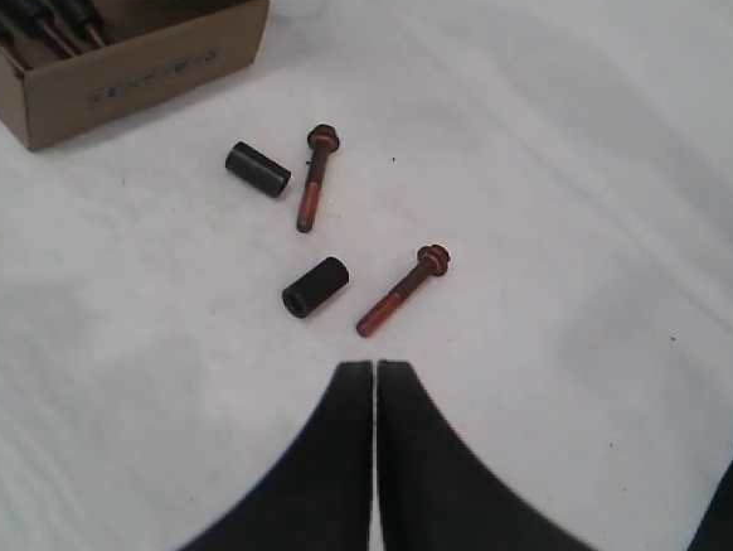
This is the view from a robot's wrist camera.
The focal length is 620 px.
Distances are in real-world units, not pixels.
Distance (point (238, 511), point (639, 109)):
0.56 metres.
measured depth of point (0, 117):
0.31 metres.
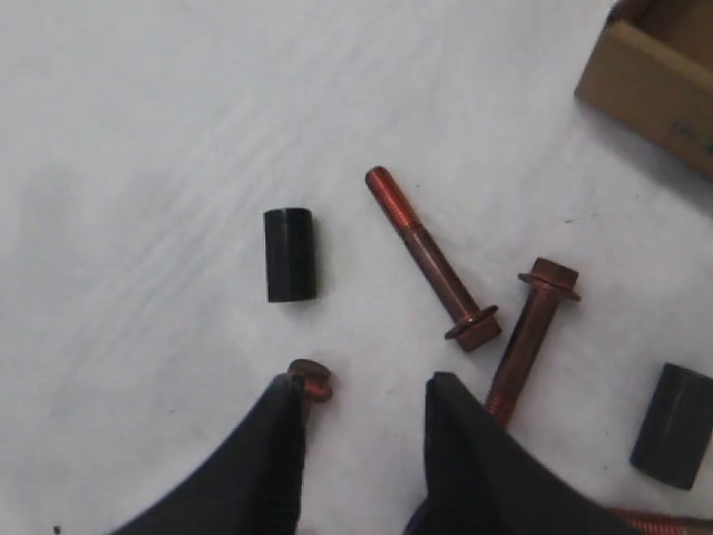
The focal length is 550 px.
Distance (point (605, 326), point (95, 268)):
0.19 metres.
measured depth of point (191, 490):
0.07 metres.
